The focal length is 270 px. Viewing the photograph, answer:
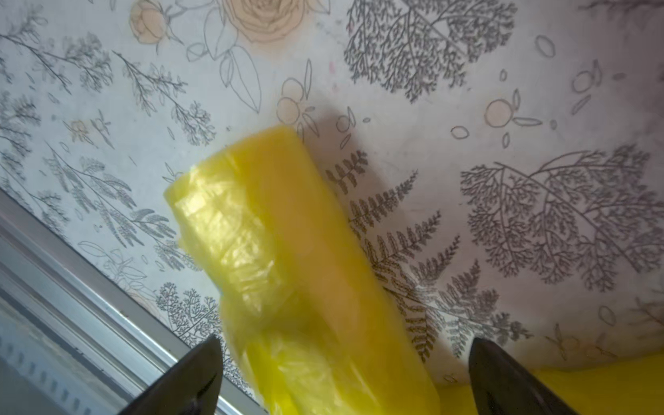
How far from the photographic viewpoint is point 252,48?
112 millimetres

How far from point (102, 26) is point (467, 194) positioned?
6.96 inches

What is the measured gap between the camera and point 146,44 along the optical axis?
0.407 ft

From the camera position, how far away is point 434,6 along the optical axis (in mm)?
92

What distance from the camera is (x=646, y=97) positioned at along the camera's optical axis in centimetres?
8.4

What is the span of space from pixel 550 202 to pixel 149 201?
188 mm

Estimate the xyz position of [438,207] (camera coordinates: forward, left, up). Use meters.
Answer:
(0.110, -0.045, 0.000)

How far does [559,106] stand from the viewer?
3.56 inches

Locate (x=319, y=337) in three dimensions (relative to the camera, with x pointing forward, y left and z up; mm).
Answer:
(87, 4, -39)

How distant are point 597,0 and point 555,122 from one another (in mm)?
35

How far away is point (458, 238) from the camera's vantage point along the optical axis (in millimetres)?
112

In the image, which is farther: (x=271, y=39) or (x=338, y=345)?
(x=271, y=39)

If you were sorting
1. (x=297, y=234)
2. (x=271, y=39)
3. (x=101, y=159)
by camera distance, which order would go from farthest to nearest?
(x=101, y=159), (x=271, y=39), (x=297, y=234)

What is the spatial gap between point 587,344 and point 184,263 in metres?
0.197

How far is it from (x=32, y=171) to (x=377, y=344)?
0.704 ft

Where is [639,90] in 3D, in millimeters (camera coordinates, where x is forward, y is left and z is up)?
(84, -101, 36)

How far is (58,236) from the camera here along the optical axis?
177 mm

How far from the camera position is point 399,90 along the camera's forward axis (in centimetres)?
10.2

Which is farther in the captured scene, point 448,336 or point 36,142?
point 36,142

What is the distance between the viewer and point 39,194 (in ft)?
0.556

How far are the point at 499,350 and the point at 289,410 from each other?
7.7 centimetres

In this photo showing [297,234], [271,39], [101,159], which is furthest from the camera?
[101,159]

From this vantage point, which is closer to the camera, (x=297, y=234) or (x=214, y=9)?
(x=297, y=234)
